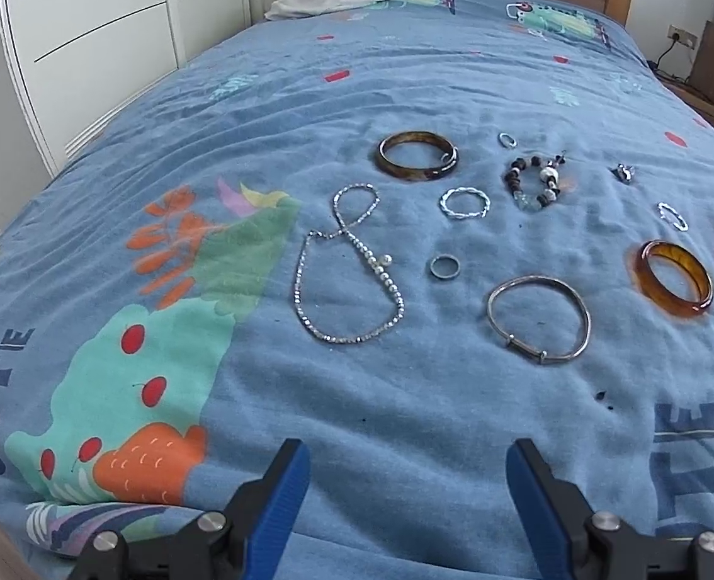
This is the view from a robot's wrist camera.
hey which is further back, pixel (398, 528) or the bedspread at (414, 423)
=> the bedspread at (414, 423)
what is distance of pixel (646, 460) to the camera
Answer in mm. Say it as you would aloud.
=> one hundred fifty-seven millimetres
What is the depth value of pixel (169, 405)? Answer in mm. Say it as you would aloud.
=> two hundred seven millimetres
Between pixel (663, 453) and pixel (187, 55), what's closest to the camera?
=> pixel (663, 453)
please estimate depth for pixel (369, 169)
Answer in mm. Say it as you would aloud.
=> three hundred thirty-five millimetres
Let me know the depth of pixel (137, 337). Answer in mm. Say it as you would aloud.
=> two hundred forty-five millimetres
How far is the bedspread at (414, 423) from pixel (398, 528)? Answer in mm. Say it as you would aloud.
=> fifty-four millimetres
